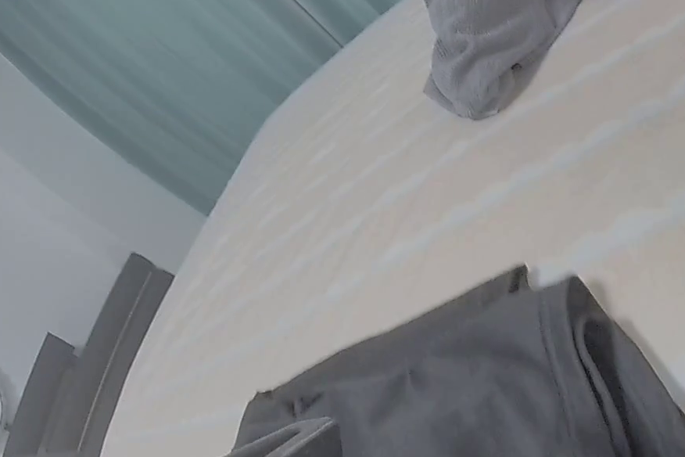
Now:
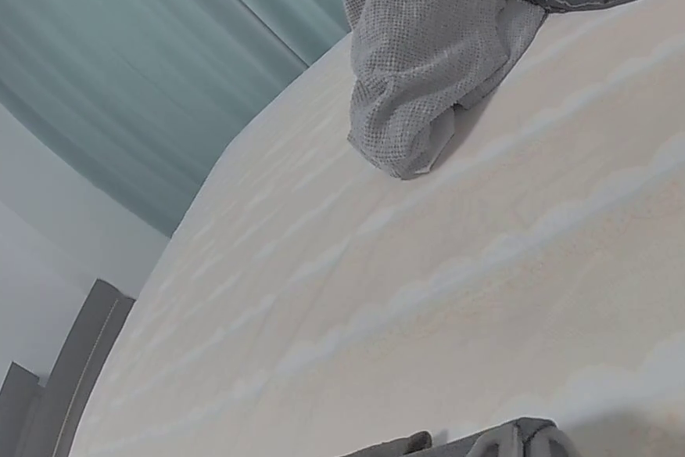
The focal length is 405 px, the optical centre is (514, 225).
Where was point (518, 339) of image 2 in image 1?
[580, 202]
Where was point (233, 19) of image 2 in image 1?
[269, 0]
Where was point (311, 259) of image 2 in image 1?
[396, 185]
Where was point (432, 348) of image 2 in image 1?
[516, 219]
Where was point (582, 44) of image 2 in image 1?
[614, 17]
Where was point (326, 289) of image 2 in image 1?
[416, 202]
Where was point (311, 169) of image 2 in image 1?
[378, 124]
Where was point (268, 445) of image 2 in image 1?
[372, 317]
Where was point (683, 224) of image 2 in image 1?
out of view
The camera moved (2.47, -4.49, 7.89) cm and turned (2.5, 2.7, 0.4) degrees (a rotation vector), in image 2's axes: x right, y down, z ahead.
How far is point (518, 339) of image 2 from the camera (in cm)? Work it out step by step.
Same point in image 1: (580, 202)
Lens distortion: small
Without the rotation = (580, 202) rotated by (-2.5, -2.7, -0.4) degrees = (560, 219)
Parallax in y = 219 - 339 = -120 px
Pixels from centre = 219 - 225 = -6 px
Depth = (focal length × move down - pixels from centre × move ahead) / parallax = (405 × (-4.49) - (-6) × 7.89) / (-120) = (-1818.45 - (-47.34)) / (-120) = -1771.11 / (-120) = 14.8 cm
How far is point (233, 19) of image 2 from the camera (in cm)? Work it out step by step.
Same point in image 1: (269, 0)
Lens distortion: too large to triangulate
Depth ≈ 126.5 cm
